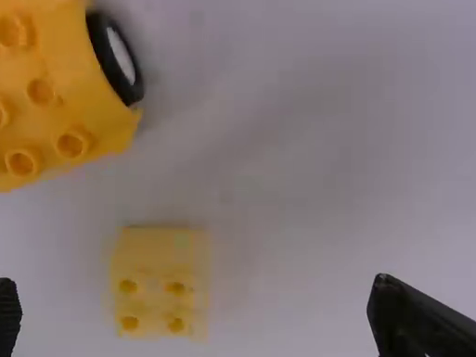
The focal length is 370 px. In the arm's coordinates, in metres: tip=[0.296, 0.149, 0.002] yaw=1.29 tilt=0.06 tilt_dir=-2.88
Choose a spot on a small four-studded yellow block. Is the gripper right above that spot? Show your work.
Small four-studded yellow block: at (161, 285)
Where the gripper would land: (196, 221)
Offset right in the image ≈ -0.010 m
Offset up in the image ≈ -0.011 m
Image right, in the arm's axes = (cos(yaw), sin(yaw)) = (cos(1.29), sin(1.29)) = (0.277, 0.961)
Image up, in the arm's axes = (-sin(yaw), cos(yaw)) = (-0.961, 0.277)
Move = offset right × image right + offset up × image up = -0.010 × (0.277, 0.961) + (-0.011) × (-0.961, 0.277) = (0.008, -0.013) m
New position = tip + move = (0.296, 0.149) + (0.008, -0.013) = (0.304, 0.136) m
Distance to move = √(0.008² + (-0.013)²) = 0.015 m
Lined up (within 0.02 m)? 0.015 < 0.02, so yes
